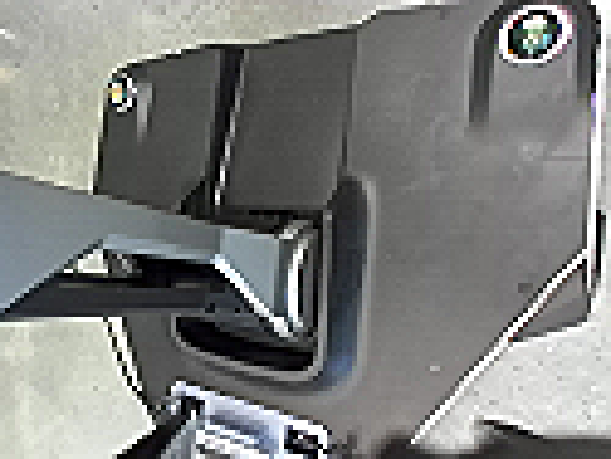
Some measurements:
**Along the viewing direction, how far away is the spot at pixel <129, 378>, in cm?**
around 58.6 cm

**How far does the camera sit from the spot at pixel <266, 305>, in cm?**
around 38.8 cm

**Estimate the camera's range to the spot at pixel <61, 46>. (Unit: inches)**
around 43.2 in

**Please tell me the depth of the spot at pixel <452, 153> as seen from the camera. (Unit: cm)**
around 43.6 cm

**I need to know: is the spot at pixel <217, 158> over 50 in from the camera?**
no

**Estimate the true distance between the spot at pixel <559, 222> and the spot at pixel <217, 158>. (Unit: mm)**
around 394 mm

